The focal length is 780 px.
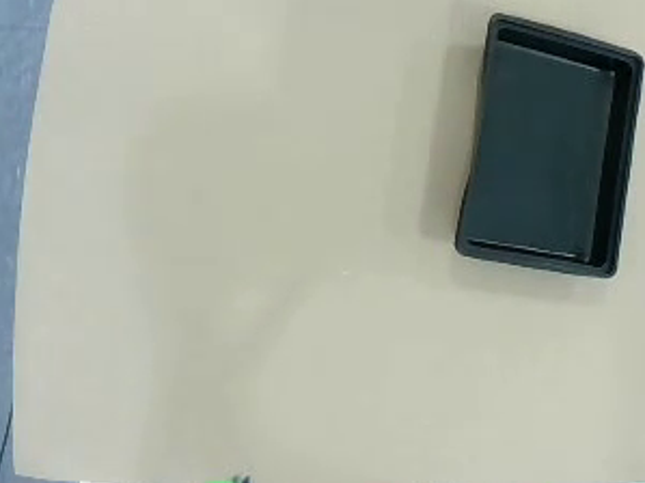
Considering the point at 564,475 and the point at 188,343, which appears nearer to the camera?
the point at 188,343

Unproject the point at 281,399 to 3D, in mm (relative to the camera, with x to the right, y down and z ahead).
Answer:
(-32, 118, 574)

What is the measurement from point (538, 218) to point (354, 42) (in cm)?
20.2

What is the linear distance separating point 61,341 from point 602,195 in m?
0.439

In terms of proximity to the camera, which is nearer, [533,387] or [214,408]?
[214,408]

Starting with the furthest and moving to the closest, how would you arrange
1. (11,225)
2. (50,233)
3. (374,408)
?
(11,225) > (374,408) > (50,233)

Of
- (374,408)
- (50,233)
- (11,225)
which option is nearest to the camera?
(50,233)

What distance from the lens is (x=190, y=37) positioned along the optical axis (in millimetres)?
559

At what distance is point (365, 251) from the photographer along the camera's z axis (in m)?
0.583

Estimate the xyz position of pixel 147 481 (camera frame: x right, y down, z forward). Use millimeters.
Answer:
(-135, 177, 558)

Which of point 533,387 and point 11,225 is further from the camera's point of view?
point 11,225

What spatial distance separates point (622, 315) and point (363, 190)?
0.809ft

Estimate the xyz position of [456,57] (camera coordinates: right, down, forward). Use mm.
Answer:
(102, -145, 593)

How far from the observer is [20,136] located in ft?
4.497

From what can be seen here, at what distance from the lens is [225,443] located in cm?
56.8

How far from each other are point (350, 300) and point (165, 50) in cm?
23.1

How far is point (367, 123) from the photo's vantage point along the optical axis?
1.911ft

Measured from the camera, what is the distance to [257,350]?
0.571m

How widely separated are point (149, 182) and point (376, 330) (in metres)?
0.201

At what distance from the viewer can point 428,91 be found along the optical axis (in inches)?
23.20

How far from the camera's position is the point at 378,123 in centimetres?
58.3

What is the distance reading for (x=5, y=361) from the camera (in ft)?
4.504

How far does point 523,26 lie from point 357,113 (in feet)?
0.478
